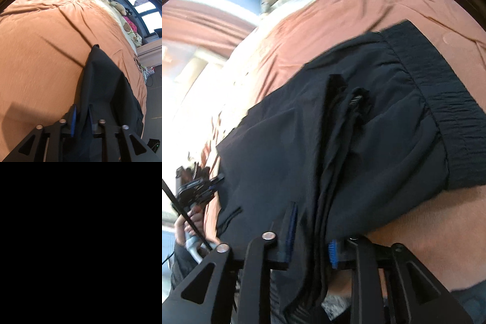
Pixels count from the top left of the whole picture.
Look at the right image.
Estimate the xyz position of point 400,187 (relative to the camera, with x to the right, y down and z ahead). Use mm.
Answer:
(53, 17, 99)

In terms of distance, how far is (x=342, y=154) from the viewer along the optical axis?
11.8 cm

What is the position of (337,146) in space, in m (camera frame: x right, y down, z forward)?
(0.010, -0.012, 0.119)

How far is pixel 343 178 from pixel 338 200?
0.02 metres

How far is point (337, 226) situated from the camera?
91mm

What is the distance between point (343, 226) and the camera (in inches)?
3.55

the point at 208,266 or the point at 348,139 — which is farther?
the point at 348,139

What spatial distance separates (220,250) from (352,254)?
68 millimetres

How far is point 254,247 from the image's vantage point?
0.210 ft

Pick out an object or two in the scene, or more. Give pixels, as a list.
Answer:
- black pants (374, 149)
- wide black waistband (461, 119)

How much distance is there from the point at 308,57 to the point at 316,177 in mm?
387

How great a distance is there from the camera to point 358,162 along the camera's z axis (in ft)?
0.39

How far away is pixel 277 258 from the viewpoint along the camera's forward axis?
6.3 cm

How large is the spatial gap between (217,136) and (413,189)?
77.7 centimetres

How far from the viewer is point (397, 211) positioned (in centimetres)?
9.5

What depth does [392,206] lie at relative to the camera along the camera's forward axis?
9.6 cm

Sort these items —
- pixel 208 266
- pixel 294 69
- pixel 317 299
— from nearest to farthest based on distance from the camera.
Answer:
pixel 208 266
pixel 317 299
pixel 294 69

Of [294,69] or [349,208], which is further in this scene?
[294,69]
